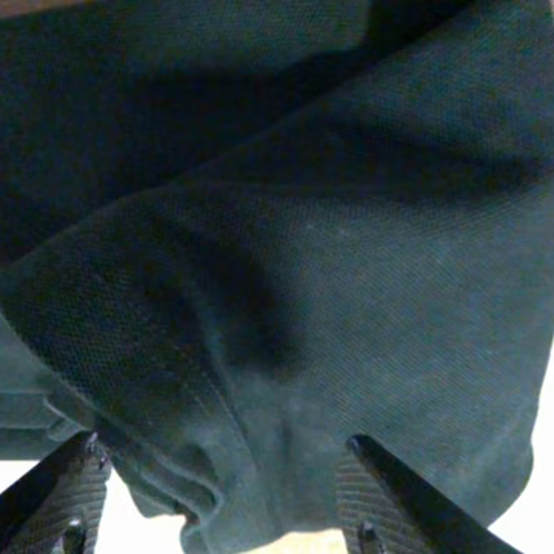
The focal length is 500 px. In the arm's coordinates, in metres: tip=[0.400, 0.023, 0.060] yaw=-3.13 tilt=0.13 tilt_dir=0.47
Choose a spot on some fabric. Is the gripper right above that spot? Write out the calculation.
Fabric: pixel (140, 222)
Where the gripper would land: (236, 351)
Gap right in the image ≈ -0.024 m
Gap up in the image ≈ 0.031 m
Image right, in the arm's axes = (cos(yaw), sin(yaw)) = (cos(-3.13), sin(-3.13)) = (-1.000, -0.012)
Image up, in the arm's axes = (-sin(yaw), cos(yaw)) = (0.012, -1.000)
Move = gap right · image right + gap up · image up = -0.024 · (-1.000, -0.012) + 0.031 · (0.012, -1.000) = (0.024, -0.031) m
New position = tip + move = (0.400, 0.023) + (0.024, -0.031) = (0.424, -0.008) m
Length of the move = √(0.024² + (-0.031)²) = 0.039 m
Lined up (within 0.02 m)? 0.039 ≥ 0.02, so no
